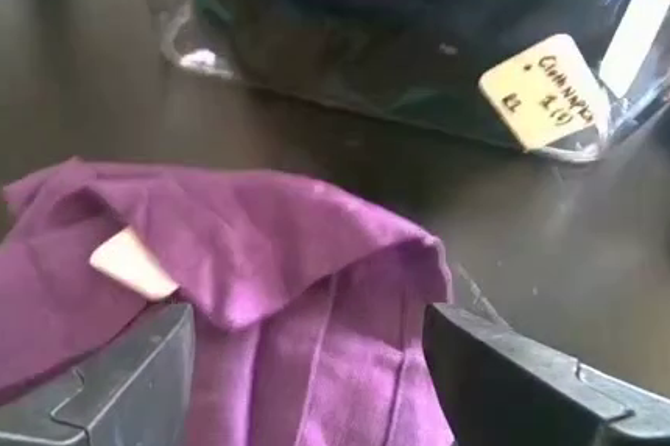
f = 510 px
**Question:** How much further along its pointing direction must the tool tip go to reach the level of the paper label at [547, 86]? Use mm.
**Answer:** around 112 mm

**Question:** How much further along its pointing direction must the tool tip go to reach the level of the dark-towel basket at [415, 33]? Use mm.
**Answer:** around 120 mm

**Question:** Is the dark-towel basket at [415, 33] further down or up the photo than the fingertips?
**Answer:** up

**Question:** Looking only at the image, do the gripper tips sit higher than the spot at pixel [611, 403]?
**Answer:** yes

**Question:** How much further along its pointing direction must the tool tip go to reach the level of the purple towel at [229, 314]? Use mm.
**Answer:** around 16 mm

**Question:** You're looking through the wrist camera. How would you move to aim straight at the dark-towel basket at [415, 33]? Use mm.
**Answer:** right: 48 mm, then up: 61 mm

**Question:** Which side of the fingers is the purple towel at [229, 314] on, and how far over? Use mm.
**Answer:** left: 20 mm

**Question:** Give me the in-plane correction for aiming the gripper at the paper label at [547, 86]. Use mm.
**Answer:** right: 101 mm, then up: 41 mm

